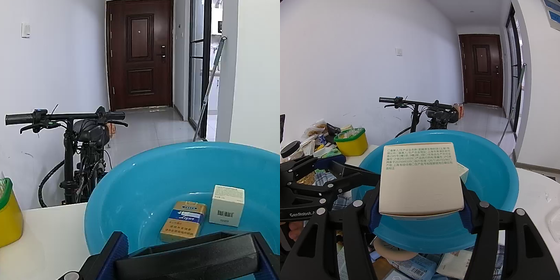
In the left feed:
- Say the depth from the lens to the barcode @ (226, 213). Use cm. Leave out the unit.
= 30.1
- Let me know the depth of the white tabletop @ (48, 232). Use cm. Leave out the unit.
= 34.2
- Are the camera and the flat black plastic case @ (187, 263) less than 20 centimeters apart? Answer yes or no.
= yes
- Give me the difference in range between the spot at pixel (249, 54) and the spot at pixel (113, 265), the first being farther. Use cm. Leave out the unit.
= 114.9
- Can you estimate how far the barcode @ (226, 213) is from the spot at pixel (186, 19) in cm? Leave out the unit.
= 313.0
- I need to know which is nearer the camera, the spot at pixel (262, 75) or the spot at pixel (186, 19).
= spot at pixel (262, 75)
